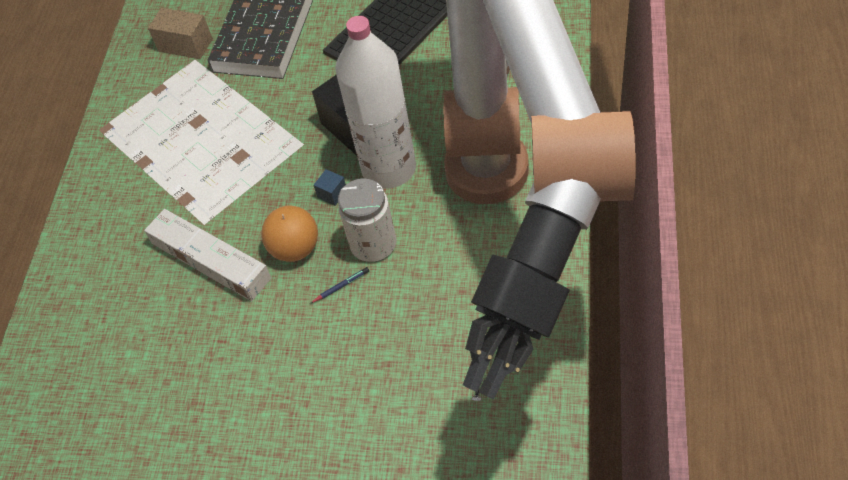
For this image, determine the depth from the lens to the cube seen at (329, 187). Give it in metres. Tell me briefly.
The camera is 1.54 metres from the cube seen at (329, 187).
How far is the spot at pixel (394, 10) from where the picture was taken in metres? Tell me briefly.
That's 1.77 metres.
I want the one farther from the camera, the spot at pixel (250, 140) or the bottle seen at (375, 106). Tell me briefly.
The spot at pixel (250, 140) is the farther one.
